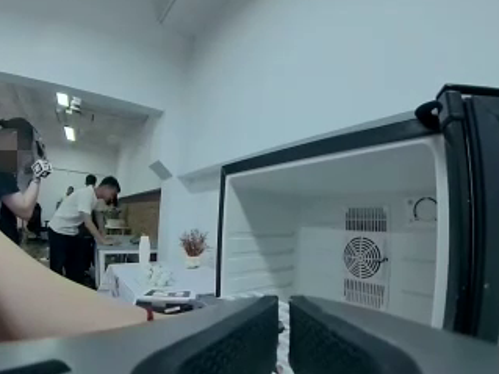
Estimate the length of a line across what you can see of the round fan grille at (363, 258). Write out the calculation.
Actual size ≈ 8.1 cm
Edge pixels: (348, 243), (376, 272)
Size in the image = √((376 - 348)² + (272 - 243)²) = 40 px
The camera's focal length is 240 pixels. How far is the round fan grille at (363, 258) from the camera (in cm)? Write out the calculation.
Distance = focal length · actual size / size in the image = 240 · 8.1 / 40 = 48.6 cm
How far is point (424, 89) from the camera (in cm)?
66.6
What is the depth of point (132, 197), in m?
3.323
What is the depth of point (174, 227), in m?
2.055
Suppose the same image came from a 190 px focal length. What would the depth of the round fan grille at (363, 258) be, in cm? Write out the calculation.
Distance = focal length · actual size / size in the image = 190 · 8.1 / 40 = 38.5 cm
